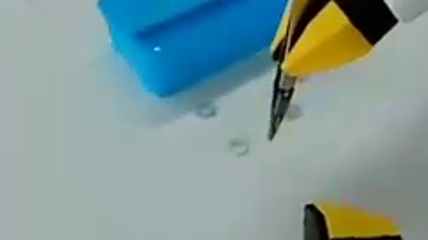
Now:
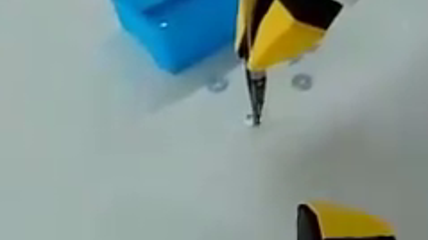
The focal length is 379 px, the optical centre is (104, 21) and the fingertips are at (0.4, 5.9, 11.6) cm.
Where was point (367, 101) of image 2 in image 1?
[369, 130]
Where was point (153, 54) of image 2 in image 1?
[142, 77]
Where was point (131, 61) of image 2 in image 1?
[124, 82]
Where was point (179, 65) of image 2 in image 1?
[169, 89]
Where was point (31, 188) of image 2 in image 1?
[20, 200]
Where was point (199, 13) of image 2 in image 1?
[193, 38]
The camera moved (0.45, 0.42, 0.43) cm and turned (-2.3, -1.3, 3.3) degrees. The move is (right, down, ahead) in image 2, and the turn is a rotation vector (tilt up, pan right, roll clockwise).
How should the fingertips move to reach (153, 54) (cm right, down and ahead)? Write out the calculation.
Same point in image 1: (142, 77)
Lens distortion: small
With the camera's turn undone = (142, 77) rotated by (2.3, 1.3, -3.3) degrees = (153, 59)
Disparity in y = 59 − 54 = 5 px, too small to triangulate
Estimated depth ≈ 32.4 cm
Right of the camera = (x − centre x) × depth ÷ focal length = (153 − 104) × 32.4 ÷ 379 = 4.2 cm
Down from the camera = (y − centre y) × depth ÷ focal length = (54 − 21) × 32.4 ÷ 379 = 2.8 cm
From the fingertips = (right, down, depth) − fingertips = (4.2, 2.8, 32.4) − (0.4, 5.9, 11.6) = (3.8, -3.1, 20.8) cm
Is that point where the fingertips would close? no
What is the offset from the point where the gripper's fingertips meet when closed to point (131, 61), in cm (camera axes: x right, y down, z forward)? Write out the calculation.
Same point in image 1: (124, 82)
Lens distortion: small
With the camera's turn undone = (124, 82) rotated by (2.3, 1.3, -3.3) degrees = (136, 65)
Disparity in x = 136 − 131 = 5 px, too small to triangulate
Estimated depth ≈ 34.9 cm
Right of the camera = (x − centre x) × depth ÷ focal length = (131 − 104) × 34.9 ÷ 379 = 2.5 cm
Down from the camera = (y − centre y) × depth ÷ focal length = (61 − 21) × 34.9 ÷ 379 = 3.7 cm
From the fingertips = (right, down, depth) − fingertips = (2.5, 3.7, 34.9) − (0.4, 5.9, 11.6) = (2.1, -2.2, 23.3) cm
Is that point where the fingertips would close? no
